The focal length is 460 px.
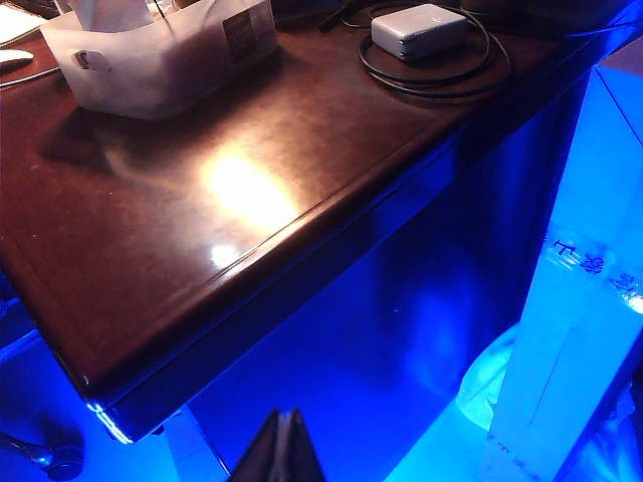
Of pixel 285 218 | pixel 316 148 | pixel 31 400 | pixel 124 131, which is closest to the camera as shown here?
pixel 285 218

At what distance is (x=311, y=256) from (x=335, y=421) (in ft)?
1.242

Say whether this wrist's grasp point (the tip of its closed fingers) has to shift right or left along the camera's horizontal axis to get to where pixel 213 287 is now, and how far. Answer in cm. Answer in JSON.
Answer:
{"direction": "left", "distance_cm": 5.9}

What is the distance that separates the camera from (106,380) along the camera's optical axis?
0.777 feet

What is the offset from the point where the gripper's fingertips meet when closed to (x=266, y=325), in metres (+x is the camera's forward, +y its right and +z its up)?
(0.208, -0.031, -0.020)

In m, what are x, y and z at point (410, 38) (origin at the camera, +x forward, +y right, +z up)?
(0.470, 0.085, 0.206)

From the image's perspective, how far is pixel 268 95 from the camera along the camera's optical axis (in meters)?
0.468

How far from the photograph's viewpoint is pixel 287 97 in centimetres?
45.8

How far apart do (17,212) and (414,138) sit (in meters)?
0.322

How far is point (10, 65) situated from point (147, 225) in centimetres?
51.1

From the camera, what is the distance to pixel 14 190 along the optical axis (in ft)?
1.275

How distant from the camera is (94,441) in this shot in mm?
1160

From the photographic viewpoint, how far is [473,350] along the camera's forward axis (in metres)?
0.942

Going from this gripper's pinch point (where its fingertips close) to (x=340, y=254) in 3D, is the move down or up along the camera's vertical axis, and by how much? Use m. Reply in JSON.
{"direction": "up", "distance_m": 0.026}

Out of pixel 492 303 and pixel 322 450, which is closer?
pixel 322 450

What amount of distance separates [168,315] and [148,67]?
0.268 metres

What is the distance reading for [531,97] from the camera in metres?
0.451

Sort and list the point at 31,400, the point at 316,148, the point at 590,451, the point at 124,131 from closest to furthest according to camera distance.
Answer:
1. the point at 316,148
2. the point at 124,131
3. the point at 590,451
4. the point at 31,400

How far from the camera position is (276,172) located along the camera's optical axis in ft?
1.178

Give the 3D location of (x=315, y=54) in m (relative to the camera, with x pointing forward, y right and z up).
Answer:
(0.537, -0.013, 0.217)

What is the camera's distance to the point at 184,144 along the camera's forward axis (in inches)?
16.20

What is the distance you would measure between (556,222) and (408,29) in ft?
0.815

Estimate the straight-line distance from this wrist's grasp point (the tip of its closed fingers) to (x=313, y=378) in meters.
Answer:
0.442

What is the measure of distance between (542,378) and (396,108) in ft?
1.323

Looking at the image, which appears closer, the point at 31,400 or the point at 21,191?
the point at 21,191

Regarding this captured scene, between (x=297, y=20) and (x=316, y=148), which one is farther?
(x=297, y=20)

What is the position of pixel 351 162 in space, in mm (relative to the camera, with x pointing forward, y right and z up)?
(357, 19, 61)
